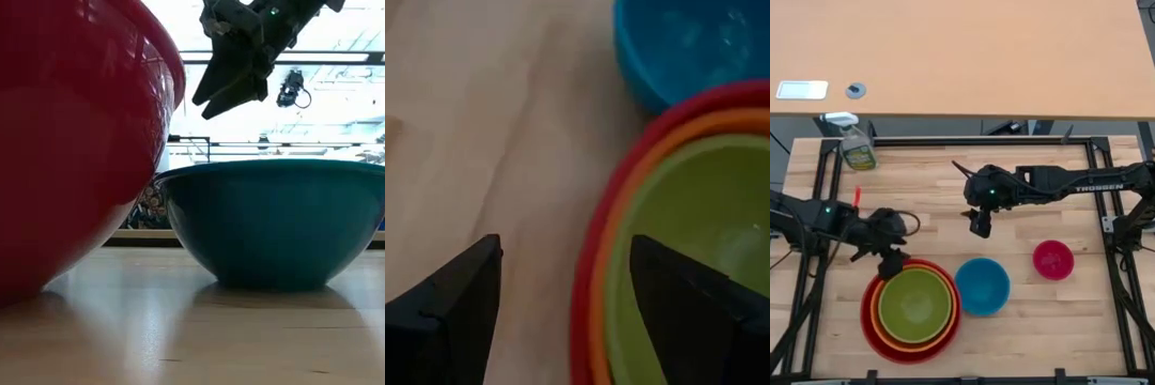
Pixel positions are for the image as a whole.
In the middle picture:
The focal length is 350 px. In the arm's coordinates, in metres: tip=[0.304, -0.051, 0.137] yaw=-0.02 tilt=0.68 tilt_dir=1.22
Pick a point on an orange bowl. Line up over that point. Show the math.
Orange bowl: pixel (600, 263)
Going straight down, the gripper lands at: (503, 278)
Gap right in the image ~ 0.033 m
Gap up in the image ~ 0.003 m
Image right, in the arm's axes = (cos(yaw), sin(yaw)) = (cos(-0.02), sin(-0.02)) = (1.000, -0.020)
Image up, in the arm's axes = (-sin(yaw), cos(yaw)) = (0.020, 1.000)
Move = gap right * image right + gap up * image up = 0.033 * (1.000, -0.020) + 0.003 * (0.020, 1.000) = (0.033, 0.002) m
Goal = tip + move = (0.304, -0.051) + (0.033, 0.002) = (0.337, -0.049) m
Length of the move = sqrt(0.033**2 + 0.002**2) = 0.033 m
Lined up already (within 0.02 m)? 0.033 >= 0.02, so no
